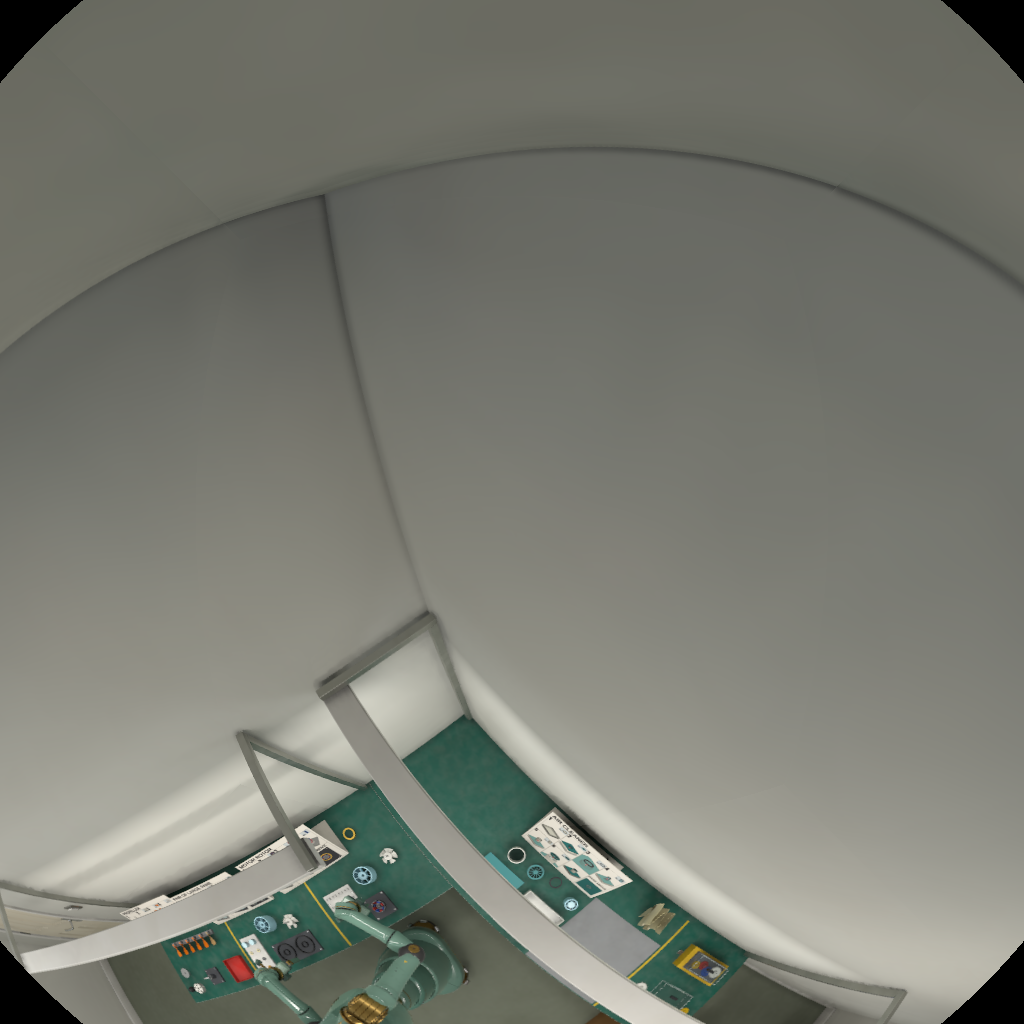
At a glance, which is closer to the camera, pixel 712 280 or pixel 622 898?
pixel 712 280

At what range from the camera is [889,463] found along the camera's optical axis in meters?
0.116

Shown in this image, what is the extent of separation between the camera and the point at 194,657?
0.565 metres

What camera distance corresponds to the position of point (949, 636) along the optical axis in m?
0.107

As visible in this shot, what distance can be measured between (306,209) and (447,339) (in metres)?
0.300

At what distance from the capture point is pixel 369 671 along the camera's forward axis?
99.8 cm

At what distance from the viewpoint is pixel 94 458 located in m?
0.311

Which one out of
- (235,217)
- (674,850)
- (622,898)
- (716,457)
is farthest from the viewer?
(622,898)

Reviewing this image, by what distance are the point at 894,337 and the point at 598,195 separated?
15.1 cm

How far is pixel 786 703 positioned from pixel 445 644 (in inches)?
40.13

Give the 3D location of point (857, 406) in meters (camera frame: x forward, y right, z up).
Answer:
(0.118, 0.142, 0.043)

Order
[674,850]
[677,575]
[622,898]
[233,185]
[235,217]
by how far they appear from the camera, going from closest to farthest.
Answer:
1. [233,185]
2. [677,575]
3. [235,217]
4. [674,850]
5. [622,898]

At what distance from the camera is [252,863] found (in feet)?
3.045

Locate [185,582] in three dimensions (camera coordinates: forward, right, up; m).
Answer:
(0.497, -0.530, -0.114)

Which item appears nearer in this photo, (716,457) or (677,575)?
(716,457)

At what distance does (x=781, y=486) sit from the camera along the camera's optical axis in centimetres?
16.7

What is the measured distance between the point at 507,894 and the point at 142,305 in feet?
3.662

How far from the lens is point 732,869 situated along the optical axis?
43.3 centimetres

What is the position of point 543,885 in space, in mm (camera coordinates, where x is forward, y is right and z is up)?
(1135, 128, -1519)

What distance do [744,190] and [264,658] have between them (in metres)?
0.963

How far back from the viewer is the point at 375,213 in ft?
0.993

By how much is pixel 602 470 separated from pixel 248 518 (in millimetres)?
549

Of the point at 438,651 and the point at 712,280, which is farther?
the point at 438,651
